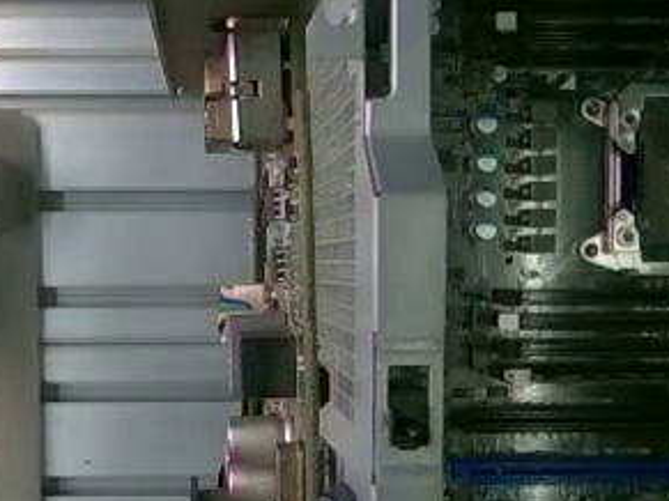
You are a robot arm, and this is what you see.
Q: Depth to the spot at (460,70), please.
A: The spot at (460,70) sits about 0.372 metres away.
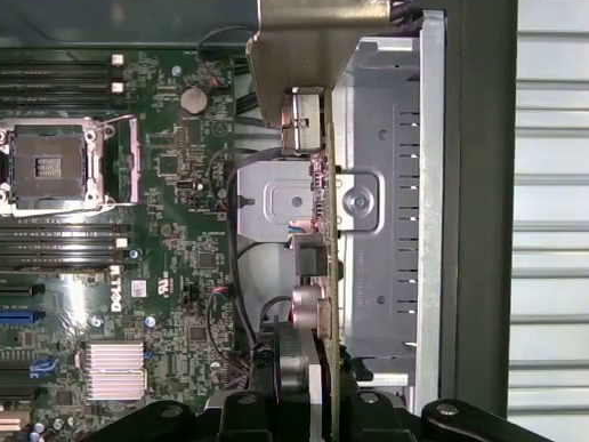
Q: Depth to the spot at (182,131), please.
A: The spot at (182,131) sits about 0.346 metres away.
